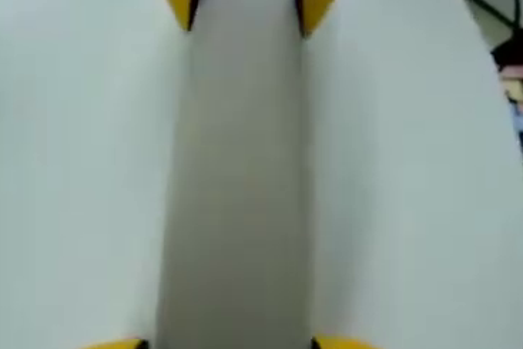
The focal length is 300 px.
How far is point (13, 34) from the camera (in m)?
0.17
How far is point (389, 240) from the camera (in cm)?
13.2
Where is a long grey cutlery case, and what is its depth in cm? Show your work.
Pixel: (237, 201)
Edge pixels: (167, 201), (308, 201)
Apparent size = 308 − 167 = 141 px
Real size ≈ 5.3 cm
Depth = focal length × real size ÷ apparent size = 300 × 5.3 ÷ 141 = 11.3 cm
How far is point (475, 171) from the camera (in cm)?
14.2
